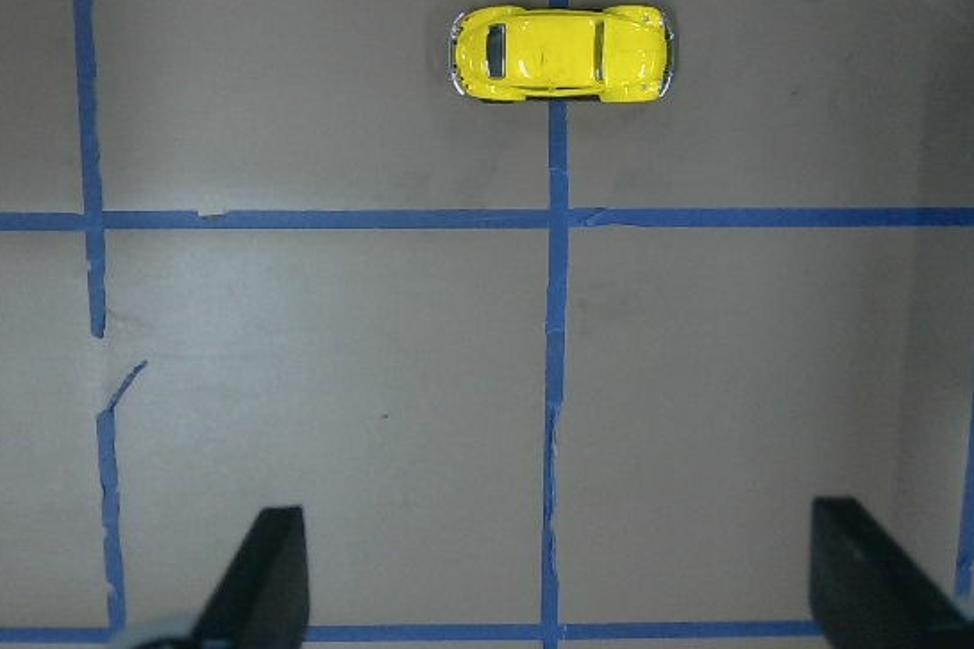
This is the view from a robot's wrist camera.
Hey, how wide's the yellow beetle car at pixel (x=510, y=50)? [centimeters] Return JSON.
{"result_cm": 4.3}

